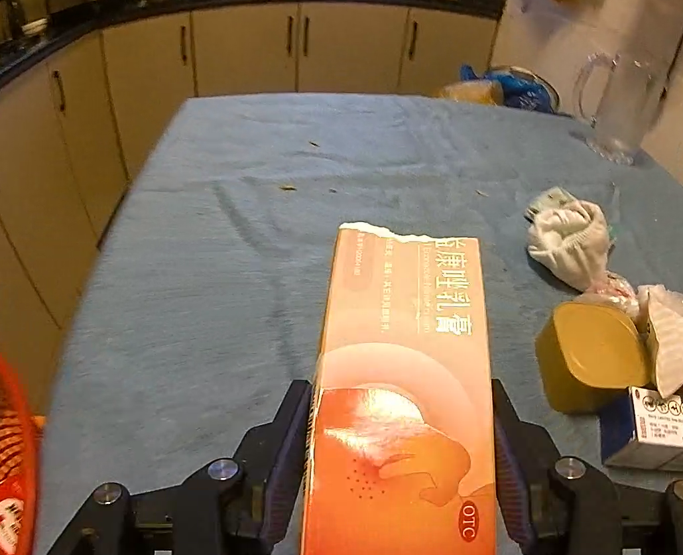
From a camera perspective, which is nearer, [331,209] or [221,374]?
[221,374]

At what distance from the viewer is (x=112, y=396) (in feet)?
0.62

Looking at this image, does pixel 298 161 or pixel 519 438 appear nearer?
pixel 519 438

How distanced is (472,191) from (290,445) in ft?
1.03

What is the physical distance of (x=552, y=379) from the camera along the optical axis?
19.8 centimetres

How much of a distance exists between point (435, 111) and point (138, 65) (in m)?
1.21

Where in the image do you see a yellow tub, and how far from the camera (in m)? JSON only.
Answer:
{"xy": [591, 364], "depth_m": 0.185}

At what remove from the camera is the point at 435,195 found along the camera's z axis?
340mm

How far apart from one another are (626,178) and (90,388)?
0.59m

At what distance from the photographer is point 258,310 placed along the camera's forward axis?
240 mm

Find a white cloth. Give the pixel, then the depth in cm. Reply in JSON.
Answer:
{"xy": [568, 240], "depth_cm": 25.8}

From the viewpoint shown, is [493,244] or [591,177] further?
[591,177]

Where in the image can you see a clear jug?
[619,107]

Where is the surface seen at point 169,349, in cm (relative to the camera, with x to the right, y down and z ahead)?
(-9.9, 4.0, 21.5)

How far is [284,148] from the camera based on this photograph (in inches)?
15.11

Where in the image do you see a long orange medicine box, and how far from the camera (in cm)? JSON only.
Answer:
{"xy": [403, 386], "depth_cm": 10.6}

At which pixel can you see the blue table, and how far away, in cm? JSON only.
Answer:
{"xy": [215, 321], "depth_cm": 23.2}

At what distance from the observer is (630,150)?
44.6 centimetres

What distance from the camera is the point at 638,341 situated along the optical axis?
0.20 meters

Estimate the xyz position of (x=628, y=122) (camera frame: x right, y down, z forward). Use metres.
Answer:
(0.382, -0.218, 0.424)

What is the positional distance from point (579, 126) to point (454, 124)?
0.25 meters

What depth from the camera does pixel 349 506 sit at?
8.8 centimetres
